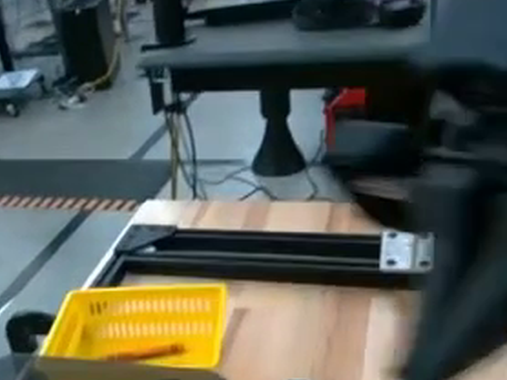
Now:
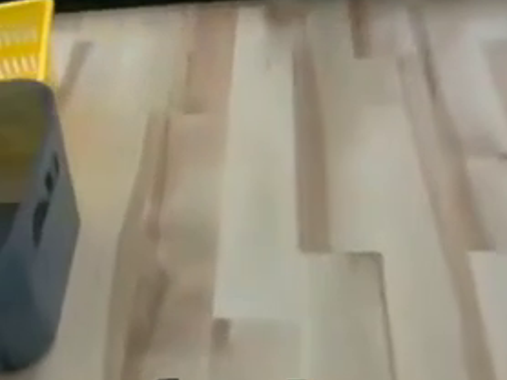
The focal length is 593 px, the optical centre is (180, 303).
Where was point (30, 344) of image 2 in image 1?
out of view
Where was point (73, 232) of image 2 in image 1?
out of view
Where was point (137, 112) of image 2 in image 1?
out of view
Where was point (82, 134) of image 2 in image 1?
out of view
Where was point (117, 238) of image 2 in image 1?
out of view
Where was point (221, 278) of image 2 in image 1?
out of view
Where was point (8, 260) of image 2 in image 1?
out of view
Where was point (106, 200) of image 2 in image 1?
out of view
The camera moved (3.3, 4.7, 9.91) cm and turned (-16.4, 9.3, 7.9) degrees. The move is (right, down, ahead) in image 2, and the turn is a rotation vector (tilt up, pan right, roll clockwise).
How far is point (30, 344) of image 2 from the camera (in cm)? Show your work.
In image 1: out of view, so can't triangulate
Depth ~ 29.1 cm
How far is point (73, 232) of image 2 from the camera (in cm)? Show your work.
In image 1: out of view, so can't triangulate
Depth ~ 34.0 cm
